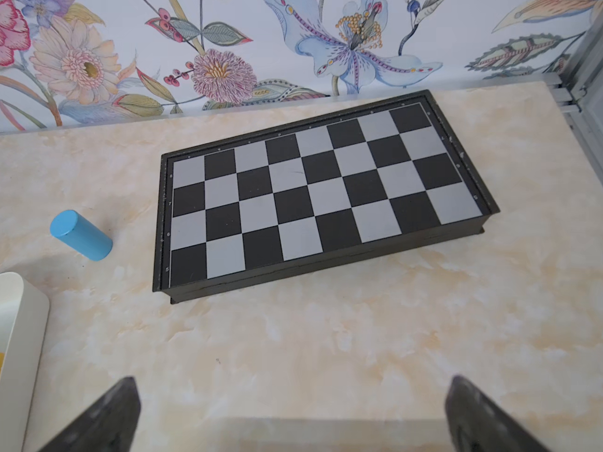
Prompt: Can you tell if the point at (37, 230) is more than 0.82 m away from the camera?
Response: no

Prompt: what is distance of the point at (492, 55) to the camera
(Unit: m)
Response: 0.408 m

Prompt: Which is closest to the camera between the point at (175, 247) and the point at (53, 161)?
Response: the point at (175, 247)

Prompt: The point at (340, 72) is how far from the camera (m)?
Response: 0.425 m

